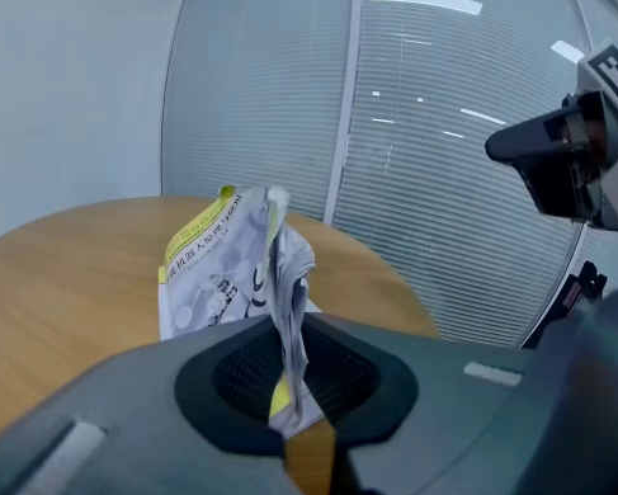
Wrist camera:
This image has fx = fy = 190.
Along the viewing direction, how far away is pixel [147, 189]? No need to be exact.
Answer:
37 in
How much distance lies between pixel [147, 189] and pixel [307, 146], point to point? No need to be exact.
Answer:
42 in
Give me the range from the camera to pixel [282, 149]. No need to be exact.
Answer:
27 in
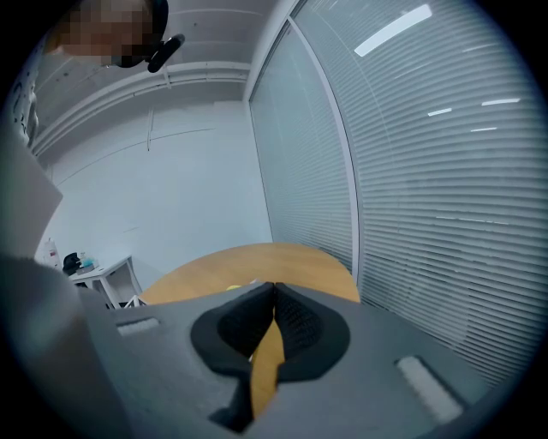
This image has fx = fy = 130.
Along the viewing direction, how far away is pixel [181, 143]? No need to be exact.
Answer:
52 in
How much distance lies between pixel [372, 129] and pixel [181, 143], point to point? No need to be exact.
Answer:
77 in
Give me the range from the camera to pixel [199, 211]. No need to be exact.
Answer:
56 in
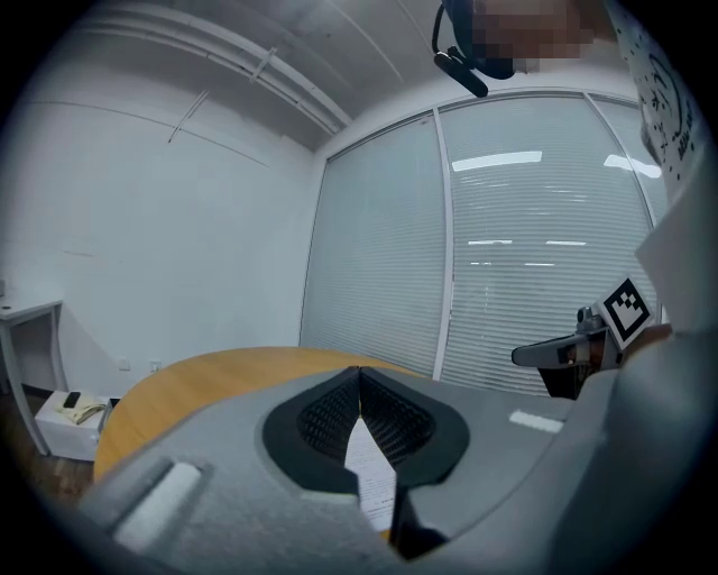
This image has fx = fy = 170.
Along the viewing direction, how far away is pixel [360, 429]? No need to be exact.
Answer:
13 in
How much distance lies between pixel [323, 158] and pixel [488, 212], point to point? No need to be exact.
Answer:
66 in
Give me the range from the camera to pixel [488, 212]. No need to be exact.
Answer:
25 in
